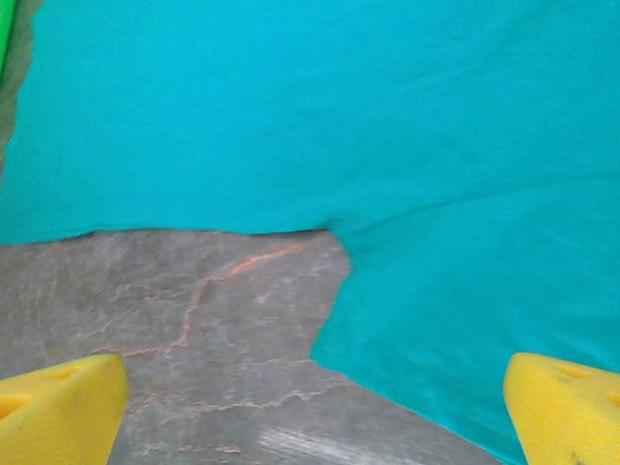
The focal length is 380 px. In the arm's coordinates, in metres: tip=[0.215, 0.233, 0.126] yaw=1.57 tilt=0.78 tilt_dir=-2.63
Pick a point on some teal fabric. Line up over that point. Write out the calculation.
Teal fabric: pixel (440, 131)
Where the gripper would land: (409, 339)
Gap right in the image ≈ 0.021 m
Gap up in the image ≈ 0.109 m
Image right, in the arm's axes = (cos(yaw), sin(yaw)) = (cos(1.57), sin(1.57)) = (0.001, 1.000)
Image up, in the arm's axes = (-sin(yaw), cos(yaw)) = (-1.000, 0.001)
Move = gap right × image right + gap up × image up = 0.021 × (0.001, 1.000) + 0.109 × (-1.000, 0.001) = (-0.109, 0.021) m
New position = tip + move = (0.215, 0.233) + (-0.109, 0.021) = (0.106, 0.254) m
Distance to move = √((-0.109)² + 0.021²) = 0.111 m
Lined up before moving (within 0.02 m)? 0.111 ≥ 0.02, so no
